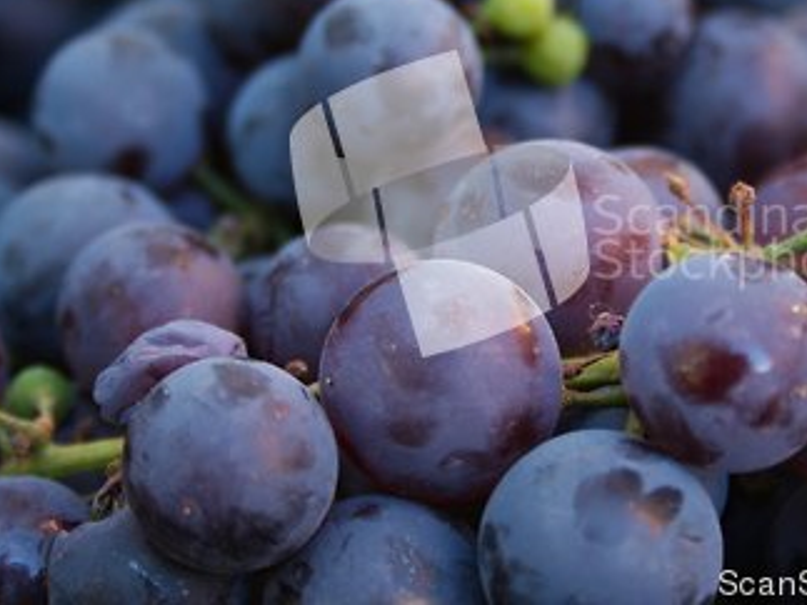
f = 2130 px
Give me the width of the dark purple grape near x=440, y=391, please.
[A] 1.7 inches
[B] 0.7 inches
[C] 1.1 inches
[B]

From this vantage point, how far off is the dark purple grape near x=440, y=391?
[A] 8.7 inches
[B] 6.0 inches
[B]

